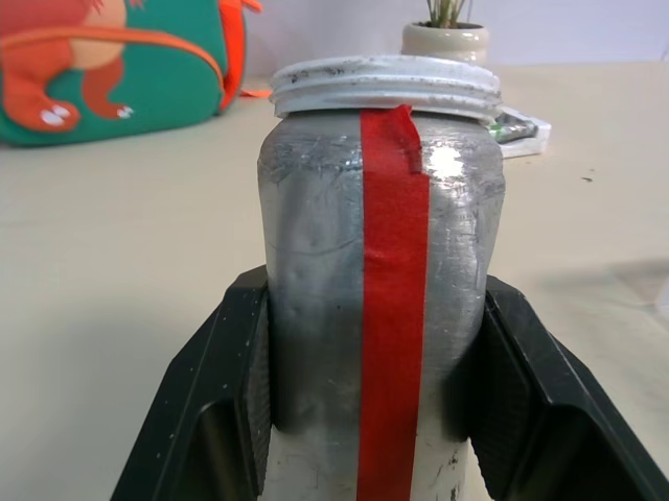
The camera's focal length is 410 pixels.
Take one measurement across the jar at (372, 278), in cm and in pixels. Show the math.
True span ≈ 3.7 cm
Edges: (269, 278), (485, 278)
Apparent span = 485 − 269 = 216 px
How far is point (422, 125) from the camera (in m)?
0.065
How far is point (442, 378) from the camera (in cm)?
6.7
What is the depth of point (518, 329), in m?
0.066
